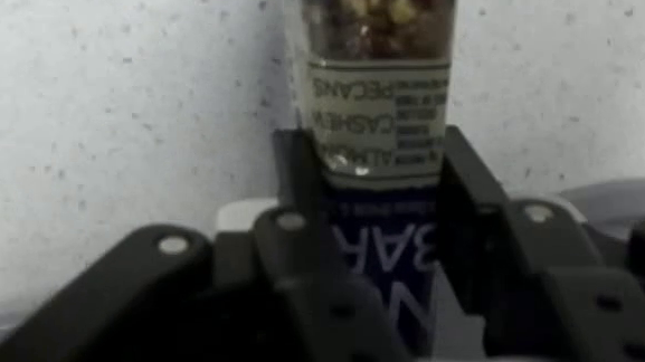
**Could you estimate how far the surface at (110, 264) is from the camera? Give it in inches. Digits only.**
4.5

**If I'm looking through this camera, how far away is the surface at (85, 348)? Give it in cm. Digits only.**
9.8

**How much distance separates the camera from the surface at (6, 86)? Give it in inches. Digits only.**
9.0

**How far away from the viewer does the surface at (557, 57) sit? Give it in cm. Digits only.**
26.1

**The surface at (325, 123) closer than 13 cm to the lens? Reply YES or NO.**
NO

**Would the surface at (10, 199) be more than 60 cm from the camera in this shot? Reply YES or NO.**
NO

